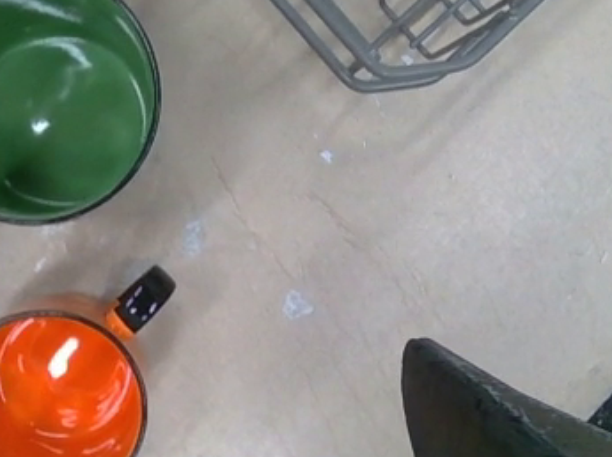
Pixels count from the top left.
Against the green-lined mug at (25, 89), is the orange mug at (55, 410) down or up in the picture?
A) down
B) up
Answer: A) down
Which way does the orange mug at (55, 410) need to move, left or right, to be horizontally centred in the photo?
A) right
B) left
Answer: A) right
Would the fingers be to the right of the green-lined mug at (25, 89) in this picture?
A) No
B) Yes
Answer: B) Yes
